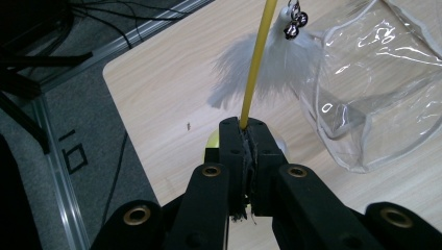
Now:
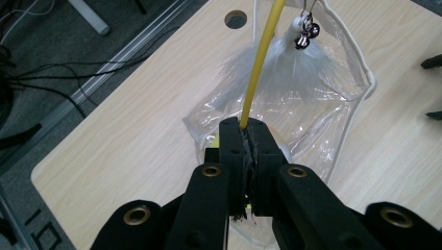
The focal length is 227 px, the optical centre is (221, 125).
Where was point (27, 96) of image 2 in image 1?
[85, 24]
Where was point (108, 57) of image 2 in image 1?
[170, 5]
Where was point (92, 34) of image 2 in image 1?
out of view
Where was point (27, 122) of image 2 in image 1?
[80, 48]
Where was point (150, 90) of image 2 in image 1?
[237, 15]
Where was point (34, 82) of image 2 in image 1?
[95, 13]
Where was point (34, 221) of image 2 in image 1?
[67, 139]
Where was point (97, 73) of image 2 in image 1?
[155, 18]
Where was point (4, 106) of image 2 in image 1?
[64, 29]
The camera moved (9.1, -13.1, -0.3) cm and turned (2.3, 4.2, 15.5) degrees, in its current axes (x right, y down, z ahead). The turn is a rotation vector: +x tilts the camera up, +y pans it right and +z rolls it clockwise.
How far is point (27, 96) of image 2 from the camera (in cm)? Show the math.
Same point in image 1: (85, 24)
Lens distortion: small
Corrected for the turn = (85, 24) rotated by (-2.3, -4.2, -15.5) degrees = (41, 73)
Parallax in y = 73 - 96 = -23 px
Pixels from centre = 73 - 125 = -52 px
Depth = (focal length × move down - pixels from centre × move ahead) / parallax = (227 × (-13.1) - (-52) × (-0.3)) / (-23) = (-2973.7 - 15.6) / (-23) = -2989.3 / (-23) = 130.0 cm
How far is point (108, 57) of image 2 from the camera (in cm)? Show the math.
Same point in image 1: (170, 5)
Lens distortion: small
Corrected for the turn = (170, 5) rotated by (-2.3, -4.2, -15.5) degrees = (124, 34)
Parallax in y = 34 - 57 = -23 px
Pixels from centre = 34 - 125 = -91 px
Depth = (focal length × move down - pixels from centre × move ahead) / parallax = (227 × (-13.1) - (-91) × (-0.3)) / (-23) = (-2973.7 - 27.3) / (-23) = -3001 / (-23) = 130.5 cm
